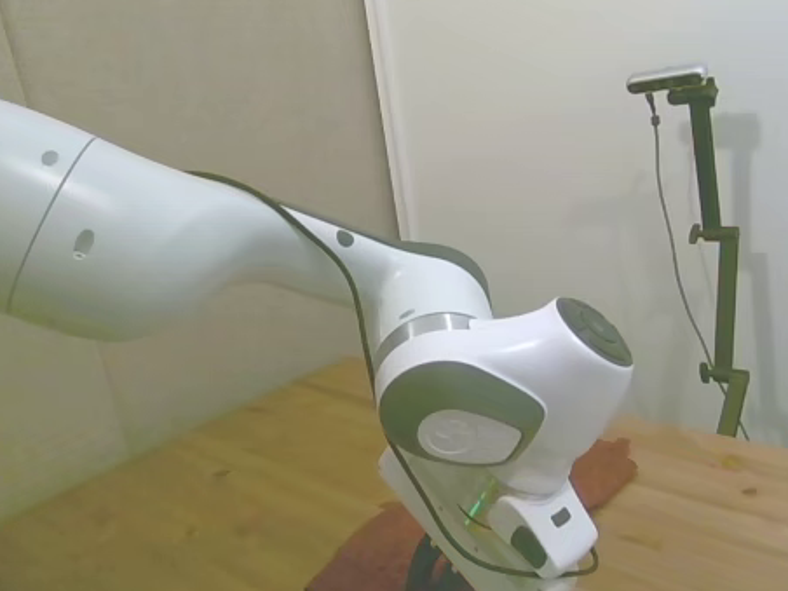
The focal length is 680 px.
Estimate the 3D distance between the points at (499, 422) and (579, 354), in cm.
6.9
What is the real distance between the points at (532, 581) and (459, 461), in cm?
14.0
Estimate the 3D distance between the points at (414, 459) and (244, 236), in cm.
26.5
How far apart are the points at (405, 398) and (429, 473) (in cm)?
17.6
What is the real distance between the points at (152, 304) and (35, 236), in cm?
6.8
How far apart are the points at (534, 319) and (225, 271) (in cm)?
20.3
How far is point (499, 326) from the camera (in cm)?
46.3
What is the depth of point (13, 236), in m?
0.336
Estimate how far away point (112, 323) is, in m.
0.364
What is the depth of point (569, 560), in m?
0.502
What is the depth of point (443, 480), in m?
0.574
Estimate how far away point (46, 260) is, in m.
0.336
